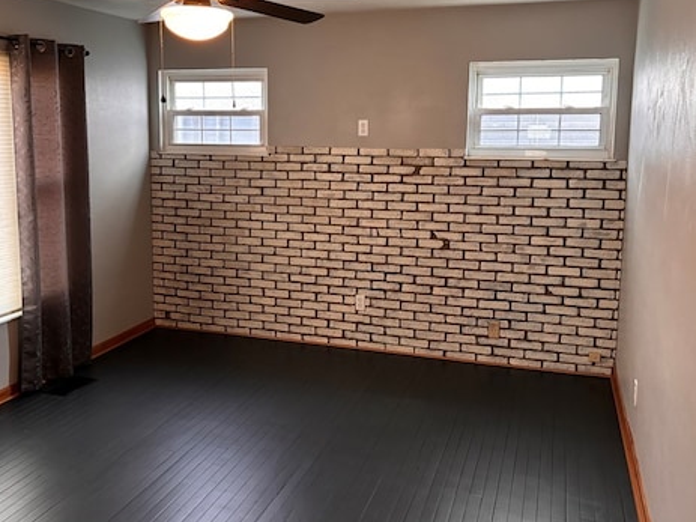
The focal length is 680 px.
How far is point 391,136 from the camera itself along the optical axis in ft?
16.0

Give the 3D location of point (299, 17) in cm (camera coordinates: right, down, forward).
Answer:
(-20, -101, 278)

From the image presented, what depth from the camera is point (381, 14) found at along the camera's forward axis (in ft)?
15.5

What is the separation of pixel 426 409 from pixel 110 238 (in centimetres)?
257

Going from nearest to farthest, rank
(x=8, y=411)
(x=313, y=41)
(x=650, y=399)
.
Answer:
(x=650, y=399)
(x=8, y=411)
(x=313, y=41)

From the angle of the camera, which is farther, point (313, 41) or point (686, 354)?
point (313, 41)

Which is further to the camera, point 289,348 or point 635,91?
point 289,348

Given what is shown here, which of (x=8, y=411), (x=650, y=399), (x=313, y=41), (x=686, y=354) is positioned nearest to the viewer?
(x=686, y=354)

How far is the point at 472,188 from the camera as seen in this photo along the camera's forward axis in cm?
479

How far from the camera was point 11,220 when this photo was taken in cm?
396

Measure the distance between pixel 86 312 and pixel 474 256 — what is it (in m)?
2.70

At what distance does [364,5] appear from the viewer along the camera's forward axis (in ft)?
14.6

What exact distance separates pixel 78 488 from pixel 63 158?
2116 mm

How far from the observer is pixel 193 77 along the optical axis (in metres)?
5.25

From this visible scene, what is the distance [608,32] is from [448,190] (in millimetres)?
1418

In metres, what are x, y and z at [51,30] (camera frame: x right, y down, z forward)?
(-1.87, -1.45, 4.14)

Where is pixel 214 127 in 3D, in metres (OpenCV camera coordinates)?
(-1.05, -1.05, 5.28)

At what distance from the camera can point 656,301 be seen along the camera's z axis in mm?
2946

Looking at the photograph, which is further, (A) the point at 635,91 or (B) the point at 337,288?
(B) the point at 337,288

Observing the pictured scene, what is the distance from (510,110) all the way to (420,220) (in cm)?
97

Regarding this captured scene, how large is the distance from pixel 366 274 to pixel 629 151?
195 centimetres

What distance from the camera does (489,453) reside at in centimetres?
360

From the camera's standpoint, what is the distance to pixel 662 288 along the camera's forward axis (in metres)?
2.80
